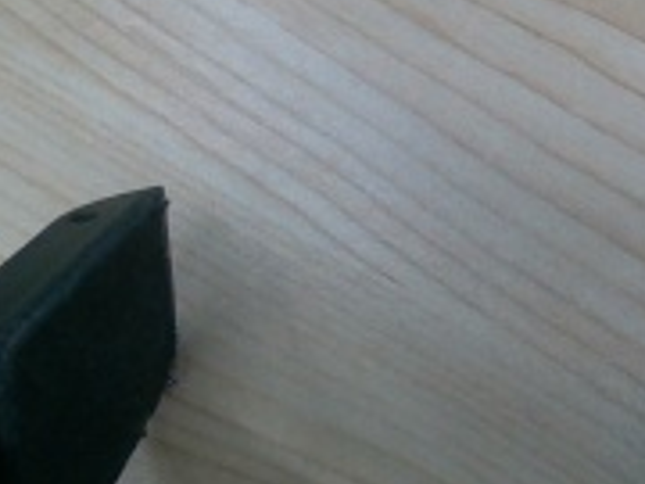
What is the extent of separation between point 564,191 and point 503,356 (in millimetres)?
26

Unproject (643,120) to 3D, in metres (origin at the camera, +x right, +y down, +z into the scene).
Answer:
(0.049, -0.019, 0.113)

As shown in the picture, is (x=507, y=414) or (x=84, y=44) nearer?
(x=507, y=414)

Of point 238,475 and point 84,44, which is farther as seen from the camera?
point 84,44

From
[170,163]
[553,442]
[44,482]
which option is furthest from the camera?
[170,163]

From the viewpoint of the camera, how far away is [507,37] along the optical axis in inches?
4.79

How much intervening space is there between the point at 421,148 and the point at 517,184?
0.050 feet

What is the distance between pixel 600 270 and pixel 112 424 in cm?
6.5

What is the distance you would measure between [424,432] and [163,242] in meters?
0.040

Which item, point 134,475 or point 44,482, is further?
point 134,475

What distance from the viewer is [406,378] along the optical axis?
0.334ft

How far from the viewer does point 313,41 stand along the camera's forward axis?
0.125m

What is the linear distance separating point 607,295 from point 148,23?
84 mm

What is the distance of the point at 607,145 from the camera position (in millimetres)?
112

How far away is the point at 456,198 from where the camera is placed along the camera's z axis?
0.364 ft

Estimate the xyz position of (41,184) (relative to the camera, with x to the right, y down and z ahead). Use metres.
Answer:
(-0.041, -0.009, 0.119)

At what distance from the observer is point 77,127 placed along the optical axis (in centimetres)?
12.3

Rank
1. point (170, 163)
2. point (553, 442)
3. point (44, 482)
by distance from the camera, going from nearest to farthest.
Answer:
1. point (44, 482)
2. point (553, 442)
3. point (170, 163)

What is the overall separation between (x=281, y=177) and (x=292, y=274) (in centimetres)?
1.5

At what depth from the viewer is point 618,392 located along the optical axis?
0.321 feet

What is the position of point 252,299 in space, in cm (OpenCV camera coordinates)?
(-0.9, 0.8, 10.8)

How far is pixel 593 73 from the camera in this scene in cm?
11.7

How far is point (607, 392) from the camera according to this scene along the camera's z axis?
98 mm
